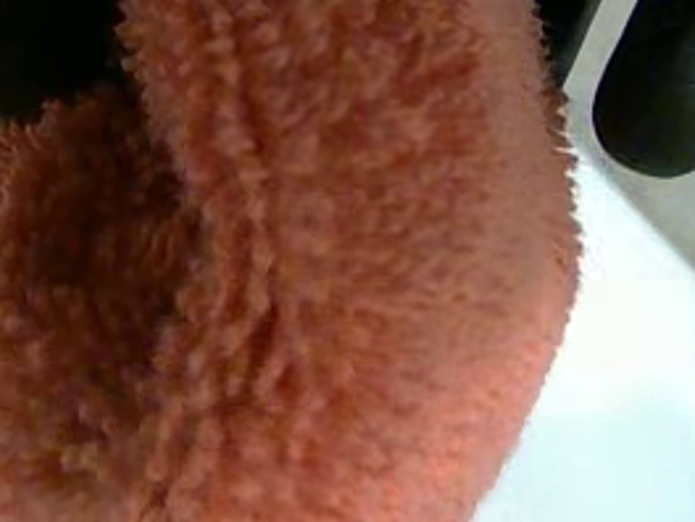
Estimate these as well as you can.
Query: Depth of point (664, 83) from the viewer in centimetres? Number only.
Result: 11.5
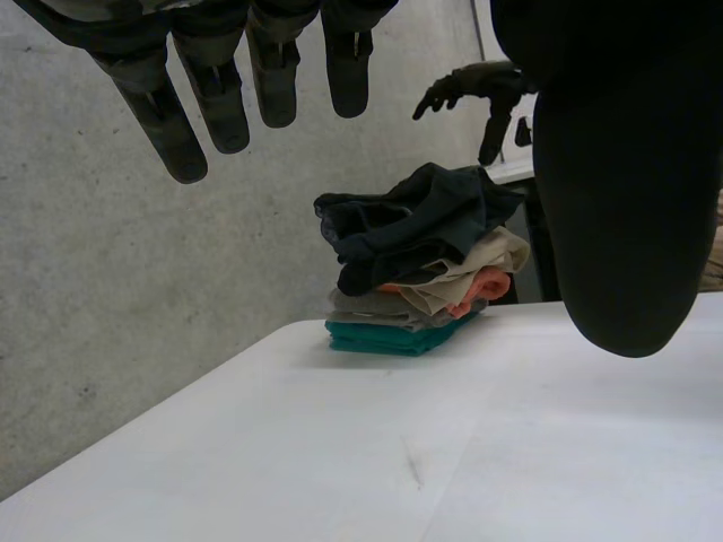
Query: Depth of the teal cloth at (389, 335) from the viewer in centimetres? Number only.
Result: 65.2
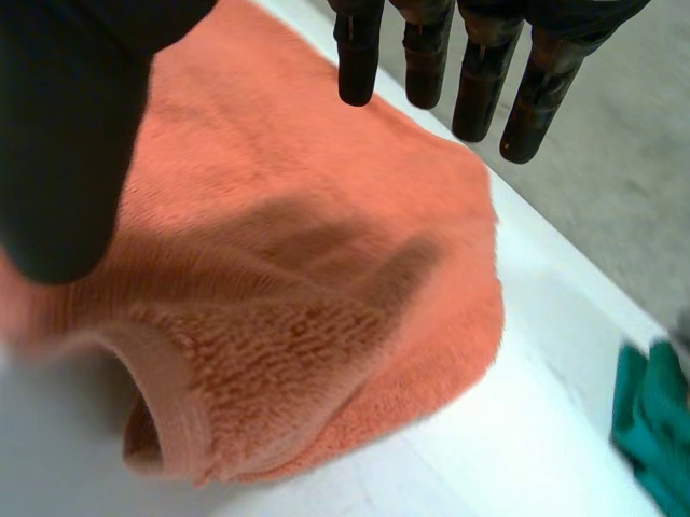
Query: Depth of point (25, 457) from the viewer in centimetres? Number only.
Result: 10.3
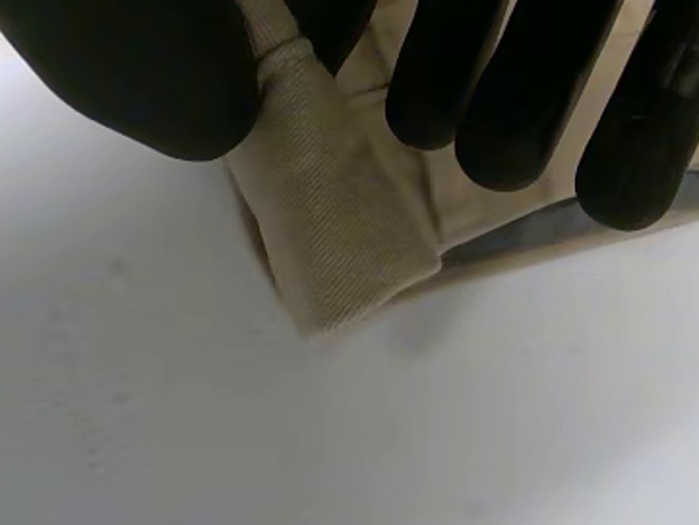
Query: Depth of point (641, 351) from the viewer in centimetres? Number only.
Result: 20.2
